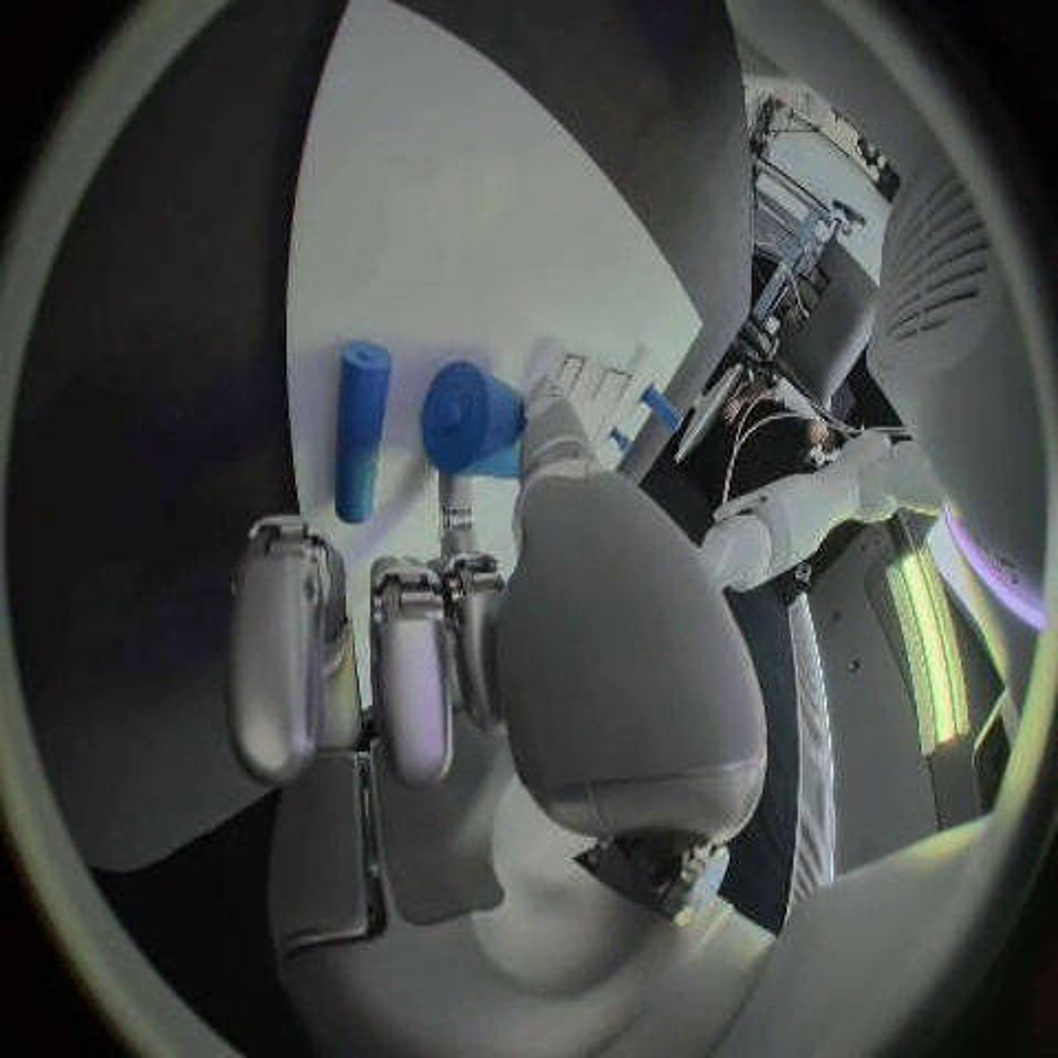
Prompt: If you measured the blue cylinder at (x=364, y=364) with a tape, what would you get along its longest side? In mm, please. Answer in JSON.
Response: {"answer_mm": 48}

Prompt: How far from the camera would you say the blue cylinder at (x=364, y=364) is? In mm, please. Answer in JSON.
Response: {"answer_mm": 67}

